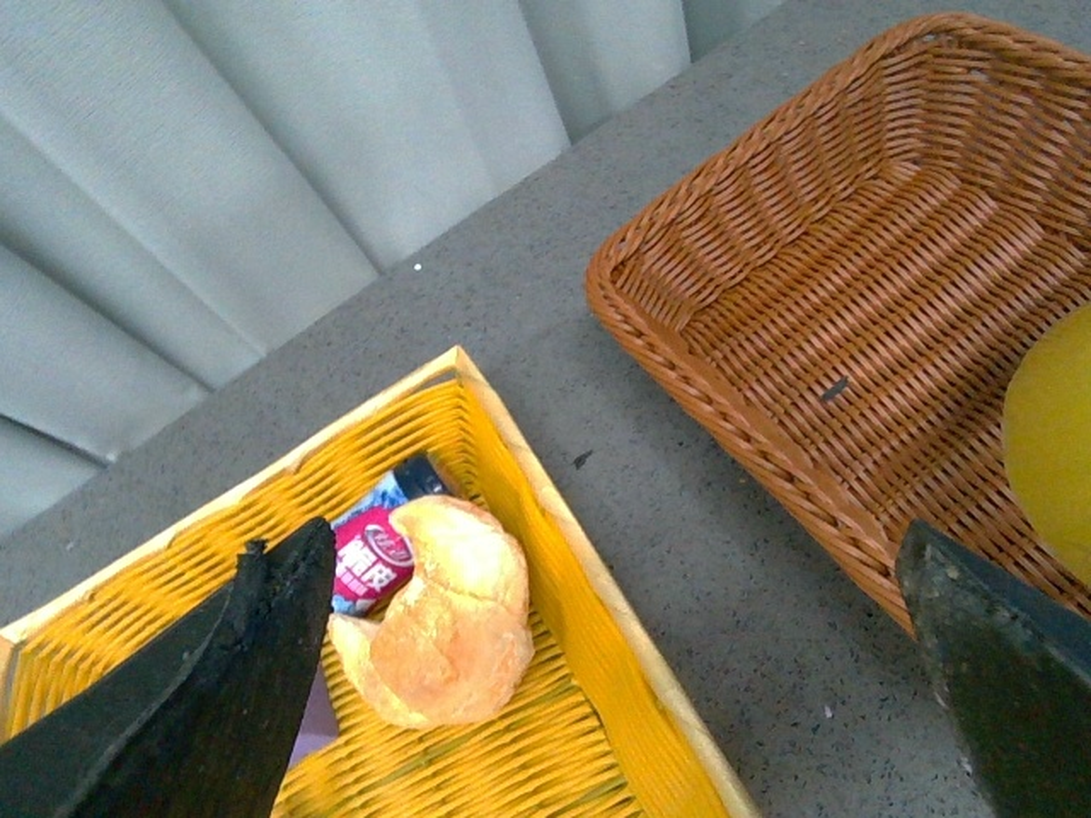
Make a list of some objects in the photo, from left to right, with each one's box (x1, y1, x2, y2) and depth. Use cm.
- yellow basket: [0, 348, 757, 818]; 28.1 cm
- white curtain: [0, 0, 779, 533]; 35.2 cm
- croissant: [329, 496, 534, 729]; 26.0 cm
- brown wicker basket: [586, 15, 1091, 627]; 33.6 cm

